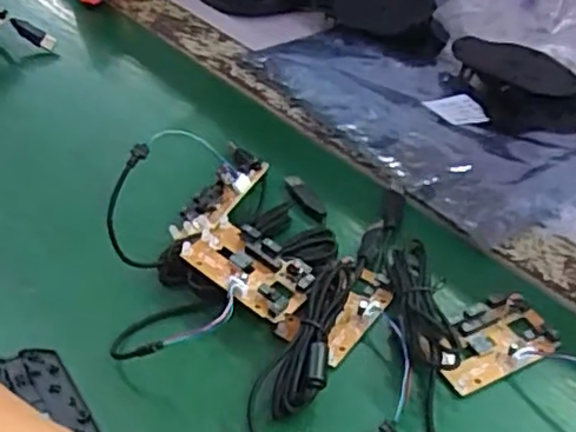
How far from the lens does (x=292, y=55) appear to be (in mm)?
661

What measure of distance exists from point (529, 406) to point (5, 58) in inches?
21.95

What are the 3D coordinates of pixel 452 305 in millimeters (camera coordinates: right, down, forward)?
(100, 55, 441)

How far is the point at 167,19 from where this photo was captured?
2.416ft

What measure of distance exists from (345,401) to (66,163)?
0.33 metres

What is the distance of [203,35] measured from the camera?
2.330ft

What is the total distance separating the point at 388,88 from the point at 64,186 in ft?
0.93

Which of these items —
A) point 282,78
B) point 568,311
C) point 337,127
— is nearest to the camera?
point 568,311

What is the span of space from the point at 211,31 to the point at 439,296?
393 millimetres

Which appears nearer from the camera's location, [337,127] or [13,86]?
[337,127]

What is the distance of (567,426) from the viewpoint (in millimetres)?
392

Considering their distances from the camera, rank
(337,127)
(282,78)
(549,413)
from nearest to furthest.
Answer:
(549,413)
(337,127)
(282,78)

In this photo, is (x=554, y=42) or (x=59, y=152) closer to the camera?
(x=59, y=152)

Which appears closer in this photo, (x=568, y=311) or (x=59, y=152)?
(x=568, y=311)

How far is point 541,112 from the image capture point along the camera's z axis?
0.62 meters

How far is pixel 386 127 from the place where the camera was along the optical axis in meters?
0.59

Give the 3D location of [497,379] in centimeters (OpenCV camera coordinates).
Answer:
(12.0, 9.5, 41.6)

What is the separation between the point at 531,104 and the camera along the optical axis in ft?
2.04

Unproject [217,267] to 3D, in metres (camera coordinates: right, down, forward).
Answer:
(-0.044, 0.033, 0.443)

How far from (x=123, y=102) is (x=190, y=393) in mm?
336

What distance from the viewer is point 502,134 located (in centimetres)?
59.6

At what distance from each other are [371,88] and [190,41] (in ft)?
0.64

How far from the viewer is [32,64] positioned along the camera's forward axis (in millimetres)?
673
